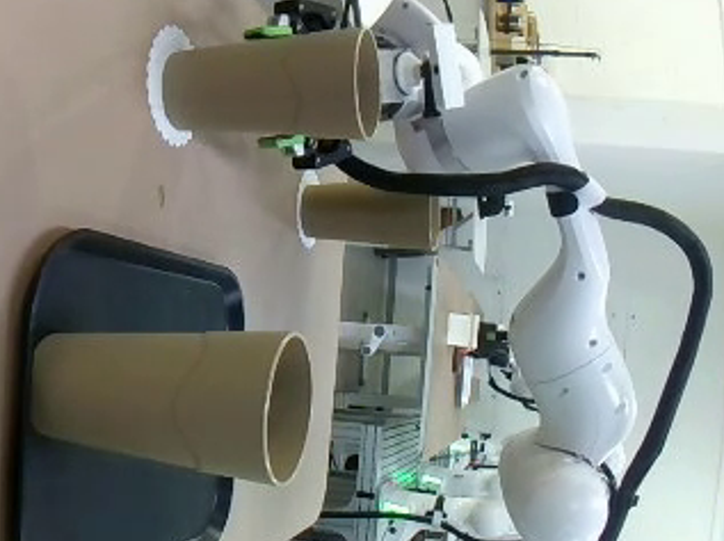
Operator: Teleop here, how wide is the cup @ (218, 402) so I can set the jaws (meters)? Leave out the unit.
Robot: 0.071
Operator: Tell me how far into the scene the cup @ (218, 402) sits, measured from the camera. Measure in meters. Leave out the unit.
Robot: 0.427
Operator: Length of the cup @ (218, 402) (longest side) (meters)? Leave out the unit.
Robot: 0.167
